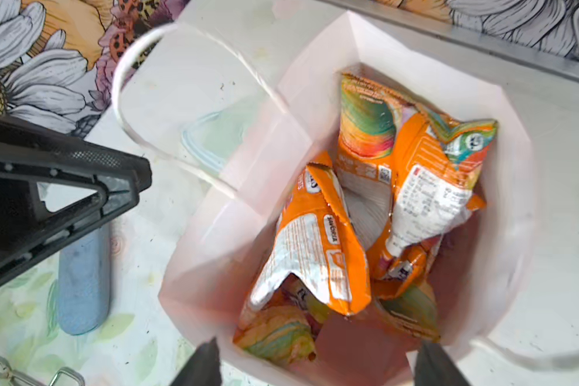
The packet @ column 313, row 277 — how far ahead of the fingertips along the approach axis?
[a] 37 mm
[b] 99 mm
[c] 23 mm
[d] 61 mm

b

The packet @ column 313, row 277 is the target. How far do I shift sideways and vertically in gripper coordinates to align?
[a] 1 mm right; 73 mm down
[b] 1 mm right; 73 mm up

a

